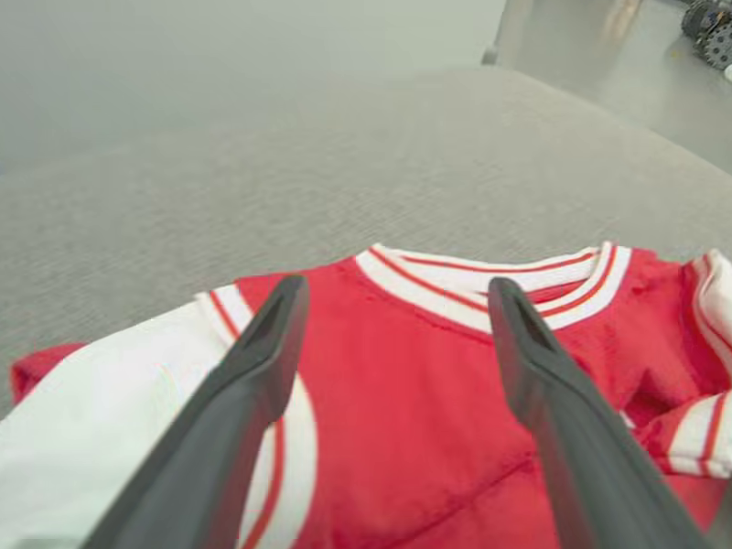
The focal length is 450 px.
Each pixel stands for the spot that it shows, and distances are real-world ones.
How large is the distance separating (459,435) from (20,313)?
0.650ft

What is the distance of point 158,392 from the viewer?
15.4 centimetres

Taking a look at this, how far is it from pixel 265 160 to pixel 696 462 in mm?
301

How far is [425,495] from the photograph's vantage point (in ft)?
0.486

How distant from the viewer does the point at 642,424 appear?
0.682 feet

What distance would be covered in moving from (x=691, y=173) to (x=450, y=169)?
25.6cm

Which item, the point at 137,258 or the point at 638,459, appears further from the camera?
the point at 137,258

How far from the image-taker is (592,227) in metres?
0.310

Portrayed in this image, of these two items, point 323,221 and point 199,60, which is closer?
point 323,221

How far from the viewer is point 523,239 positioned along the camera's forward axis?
0.944ft

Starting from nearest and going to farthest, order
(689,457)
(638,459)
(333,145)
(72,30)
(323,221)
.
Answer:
(638,459) → (689,457) → (323,221) → (333,145) → (72,30)

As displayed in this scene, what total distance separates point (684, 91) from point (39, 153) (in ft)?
8.059

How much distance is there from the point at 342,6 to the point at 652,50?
2.435 m

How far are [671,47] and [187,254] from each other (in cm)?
316.2

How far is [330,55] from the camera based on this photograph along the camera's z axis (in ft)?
2.385

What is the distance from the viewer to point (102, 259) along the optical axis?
0.231 metres

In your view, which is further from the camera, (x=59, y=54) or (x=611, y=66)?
(x=611, y=66)

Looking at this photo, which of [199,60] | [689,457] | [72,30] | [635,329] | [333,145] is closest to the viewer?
[689,457]

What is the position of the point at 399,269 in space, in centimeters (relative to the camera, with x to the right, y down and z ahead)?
(1.7, -0.3, 22.4)

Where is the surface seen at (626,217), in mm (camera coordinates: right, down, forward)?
(200, -44, 329)

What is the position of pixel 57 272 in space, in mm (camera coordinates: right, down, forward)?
(-151, -1, 222)

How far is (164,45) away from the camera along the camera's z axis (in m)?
0.560

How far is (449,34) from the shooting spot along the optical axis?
87.7 centimetres
